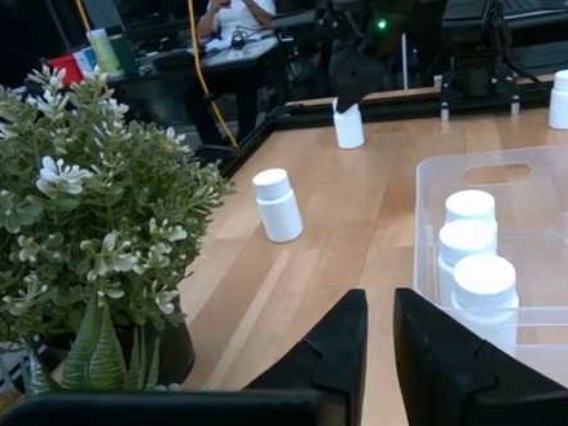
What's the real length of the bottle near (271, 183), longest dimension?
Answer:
7.9 cm
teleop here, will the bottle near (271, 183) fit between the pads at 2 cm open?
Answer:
no
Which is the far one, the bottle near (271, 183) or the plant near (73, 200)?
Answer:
the bottle
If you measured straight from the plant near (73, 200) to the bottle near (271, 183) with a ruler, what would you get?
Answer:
23.7 cm
